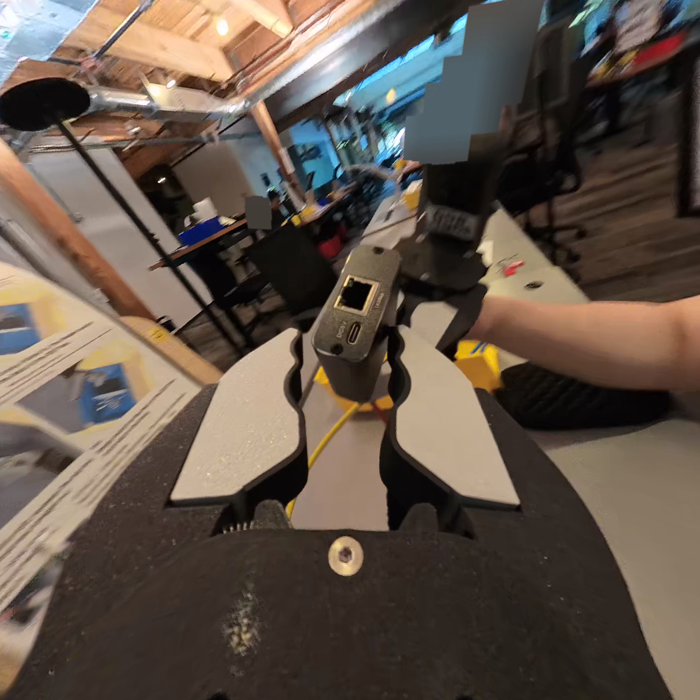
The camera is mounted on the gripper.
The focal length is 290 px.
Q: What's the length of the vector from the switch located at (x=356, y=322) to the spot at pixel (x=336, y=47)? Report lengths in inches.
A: About 252.4 inches
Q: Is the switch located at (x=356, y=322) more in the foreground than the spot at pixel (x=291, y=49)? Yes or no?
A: Yes
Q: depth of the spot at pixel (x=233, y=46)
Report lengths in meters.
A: About 4.692 meters
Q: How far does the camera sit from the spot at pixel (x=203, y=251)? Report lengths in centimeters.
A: About 233.7 centimeters
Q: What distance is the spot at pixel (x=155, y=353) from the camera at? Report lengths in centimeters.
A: About 41.7 centimeters
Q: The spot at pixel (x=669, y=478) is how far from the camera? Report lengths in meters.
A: About 0.295 meters
